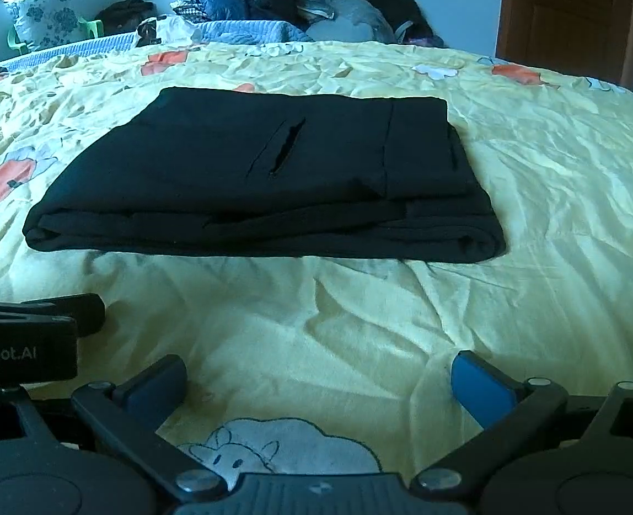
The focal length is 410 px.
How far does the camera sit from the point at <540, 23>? ~181.3 cm.
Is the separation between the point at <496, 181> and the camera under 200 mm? No.
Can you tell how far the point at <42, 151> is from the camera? ~31.6 cm.
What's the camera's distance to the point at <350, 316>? ~16.0 cm.
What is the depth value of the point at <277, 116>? ~29.1 cm.
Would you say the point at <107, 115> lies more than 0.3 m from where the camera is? Yes.
